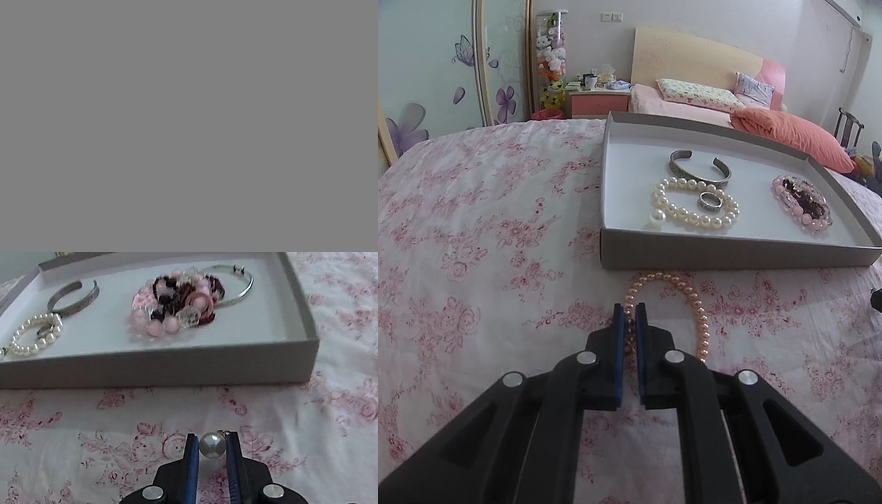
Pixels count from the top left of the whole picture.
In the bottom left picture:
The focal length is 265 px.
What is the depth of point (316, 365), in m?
0.164
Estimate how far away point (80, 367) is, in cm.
15.1
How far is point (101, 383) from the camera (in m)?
0.163
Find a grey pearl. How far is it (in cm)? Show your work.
Location: (212, 445)
Opposite edges: (212, 432), (212, 458)
Size in pixels = 458 − 432 = 26 px
Real size ≈ 1.3 cm
Depth = focal length × real size ÷ size in pixels = 265 × 1.3 ÷ 26 = 13.2 cm
